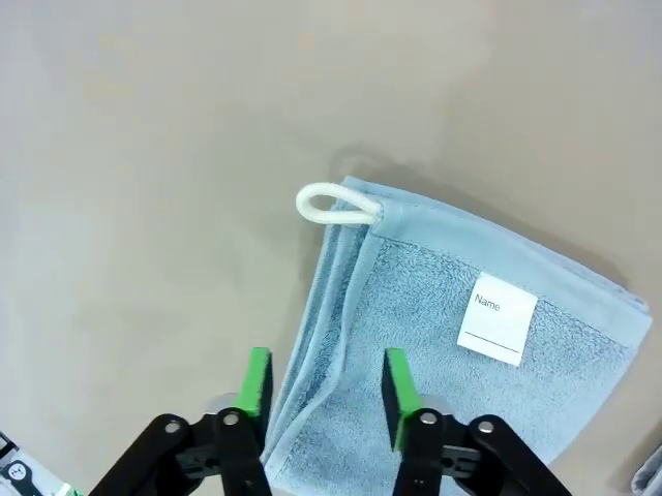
Operator: From where the camera sits, does the blue-grey towel at (455, 341) lie nearer than the surface at (150, 317)?
Robot: yep
Operator: Could you estimate how far the white name label at (499, 317) is from the camera (centimeters)?
Robot: 15.8
Operator: How far would I have to move to get from the blue-grey towel at (455, 341) to the white name label at (499, 317) in a straight line (centimeters)?
Robot: 2.3
Operator: What is the depth value of the surface at (353, 411) (centimeters)?
Robot: 17.8
Operator: Q: distance between the table at (155, 155) and the surface at (290, 471) (centimeters)?
Robot: 18.4
Operator: At what distance from the camera does the table at (155, 155) appear (centimeters)?
Robot: 17.8
Operator: How far is the surface at (573, 134) from me, looking through this camera (centimeters)?
Robot: 14.1
Operator: How far away from the viewer does the surface at (293, 126) sit (centimeters)?
Robot: 16.3
